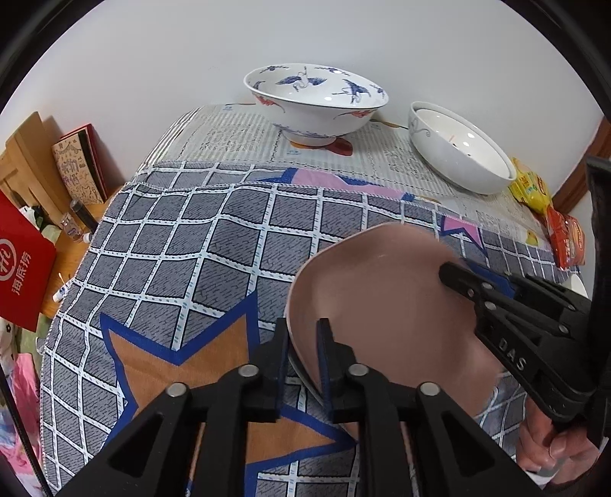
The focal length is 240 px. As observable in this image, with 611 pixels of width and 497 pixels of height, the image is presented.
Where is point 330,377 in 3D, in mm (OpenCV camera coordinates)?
(10, 38, 74)

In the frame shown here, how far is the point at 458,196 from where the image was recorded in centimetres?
26.0

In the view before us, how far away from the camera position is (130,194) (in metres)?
0.20

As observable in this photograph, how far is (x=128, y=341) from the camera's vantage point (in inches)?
4.80

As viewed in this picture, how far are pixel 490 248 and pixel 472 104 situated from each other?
11.69 inches

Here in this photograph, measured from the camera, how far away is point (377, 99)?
23.6 centimetres

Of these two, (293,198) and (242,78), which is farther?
(242,78)

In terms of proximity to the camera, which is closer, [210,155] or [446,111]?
[210,155]

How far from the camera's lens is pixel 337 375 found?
76 millimetres

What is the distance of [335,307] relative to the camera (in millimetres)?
147

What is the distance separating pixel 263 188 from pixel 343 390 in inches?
7.24

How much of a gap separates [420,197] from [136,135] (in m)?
0.55

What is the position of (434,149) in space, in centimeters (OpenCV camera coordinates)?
(16.8, -14.7, 23.6)

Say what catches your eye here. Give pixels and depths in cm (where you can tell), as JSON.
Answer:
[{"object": "grey checked cloth", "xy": [199, 245], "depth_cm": 17.0}, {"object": "red bag", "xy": [23, 260]}, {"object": "pink squarish plate", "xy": [382, 306], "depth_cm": 15.5}, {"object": "blue-and-white crane bowl", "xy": [315, 103]}]

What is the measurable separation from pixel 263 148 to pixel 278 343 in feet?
0.81

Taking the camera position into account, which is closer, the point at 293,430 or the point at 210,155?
the point at 293,430

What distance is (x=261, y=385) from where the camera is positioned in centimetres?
7.3

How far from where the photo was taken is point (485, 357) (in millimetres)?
122
